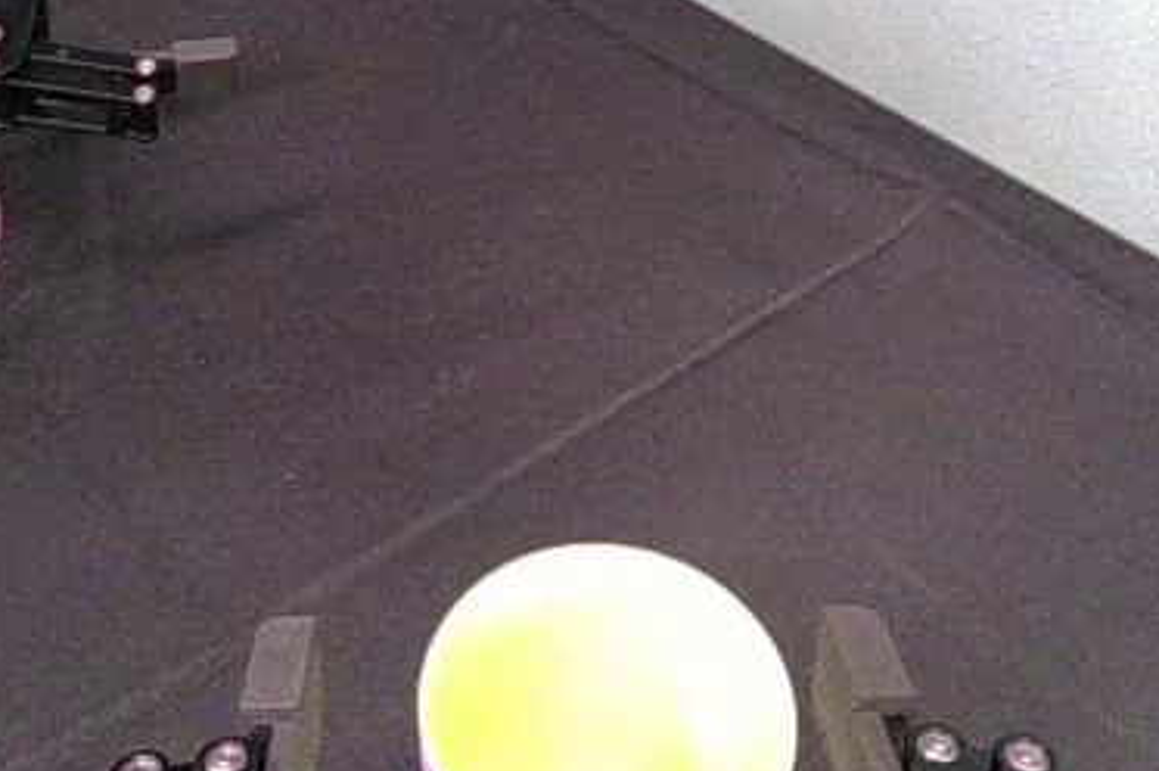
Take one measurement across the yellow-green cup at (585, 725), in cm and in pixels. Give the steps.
Actual size ~ 6.4 cm
Edge pixels: (420, 730), (796, 720)
Size in the image = sqrt((796 - 420)**2 + (730 - 720)**2) = 376 px
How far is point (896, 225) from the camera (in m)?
0.46
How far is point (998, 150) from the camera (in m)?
0.80
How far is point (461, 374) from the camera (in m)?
0.40
